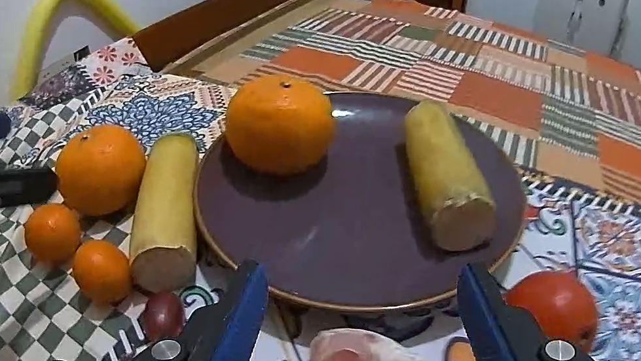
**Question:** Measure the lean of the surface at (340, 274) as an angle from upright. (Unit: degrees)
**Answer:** approx. 70°

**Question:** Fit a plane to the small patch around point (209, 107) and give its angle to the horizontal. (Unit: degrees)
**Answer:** approx. 0°

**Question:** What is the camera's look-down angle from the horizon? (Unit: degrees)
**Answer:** approx. 39°

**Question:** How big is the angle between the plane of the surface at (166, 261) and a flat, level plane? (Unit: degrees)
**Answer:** approx. 87°

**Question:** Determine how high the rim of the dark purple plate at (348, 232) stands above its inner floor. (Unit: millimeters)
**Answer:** approx. 17 mm

